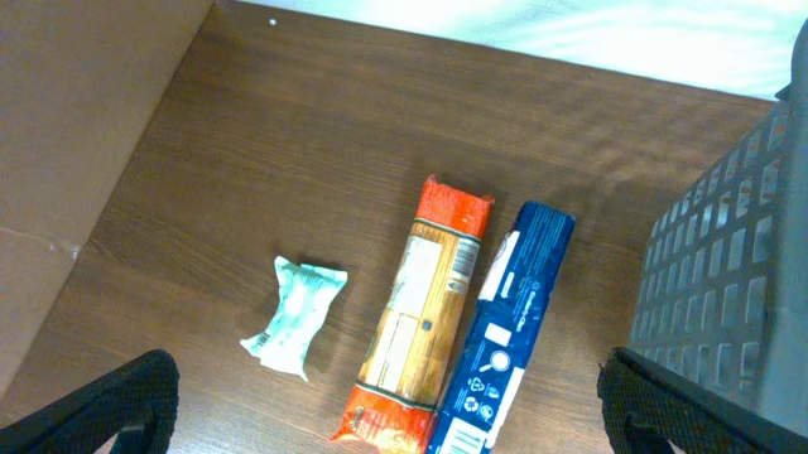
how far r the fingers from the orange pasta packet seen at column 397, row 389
The orange pasta packet seen at column 397, row 389 sits 33.6 cm from the gripper's fingertips.
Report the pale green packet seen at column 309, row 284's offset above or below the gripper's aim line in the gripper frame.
In the gripper's own frame, the vertical correction needed to align with the pale green packet seen at column 309, row 284 is 18.1 cm down.
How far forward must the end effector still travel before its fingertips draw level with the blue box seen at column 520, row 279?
For the fingertips to be even with the blue box seen at column 520, row 279, the arm must advance 25.8 cm.
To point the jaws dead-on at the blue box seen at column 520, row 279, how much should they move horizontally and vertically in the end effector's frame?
The sideways and vertical offset from the gripper's axis to the blue box seen at column 520, row 279 is 11.0 cm right and 14.4 cm down.
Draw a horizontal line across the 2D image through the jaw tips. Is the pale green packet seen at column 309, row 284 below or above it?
In the 2D image, the pale green packet seen at column 309, row 284 is above the jaw tips.
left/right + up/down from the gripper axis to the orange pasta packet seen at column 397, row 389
The in-plane displacement from the gripper axis to the orange pasta packet seen at column 397, row 389 amounts to 0.8 cm left and 25.1 cm down.
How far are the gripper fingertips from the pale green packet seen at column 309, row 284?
The pale green packet seen at column 309, row 284 lies roughly 37.0 cm from the fingertips.
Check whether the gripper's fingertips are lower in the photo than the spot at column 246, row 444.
No.
